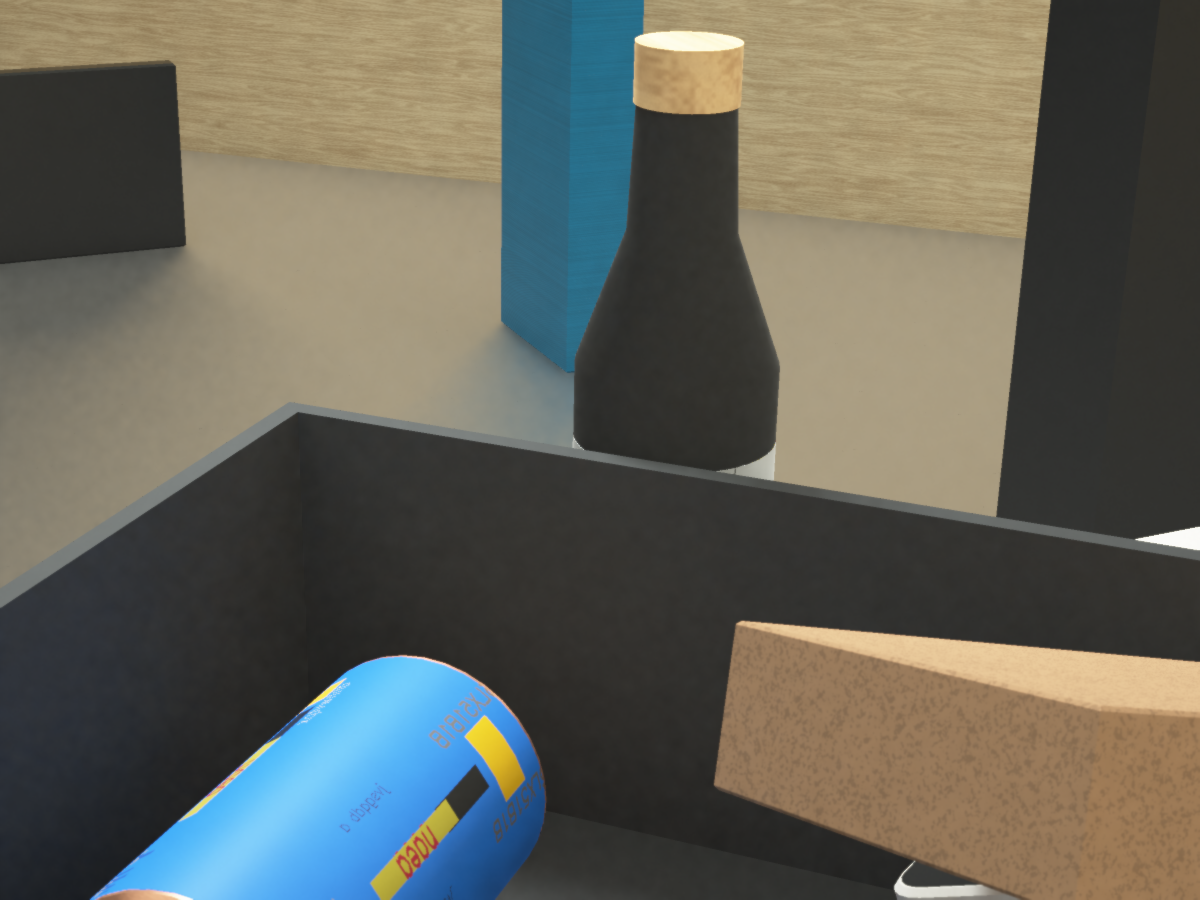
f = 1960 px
What's the 3D distance the spot at (867, 16) to the spot at (1035, 842) (centimeters)? No need to be exact. Return JSON.

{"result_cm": 359}

Find the depth of the spot at (1069, 636). I need it in centimeters. No need to be exact. Return JSON.

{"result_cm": 51}

Which is nearer in depth, the spot at (829, 357) or the spot at (997, 152)? Return JSON.

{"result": "spot at (829, 357)"}

I'm trying to tell which is farther from the camera, the spot at (729, 474) or the spot at (867, 16). Return JSON.

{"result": "spot at (867, 16)"}

If you measured straight from the spot at (1006, 73) to the spot at (1069, 636) with a ruler, what would you get (centimeters)? No need to be exact. Return JSON.

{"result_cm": 336}

At what distance from the camera does the spot at (1006, 73) appear (centimeters)? No need to be exact. Return JSON.

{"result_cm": 372}

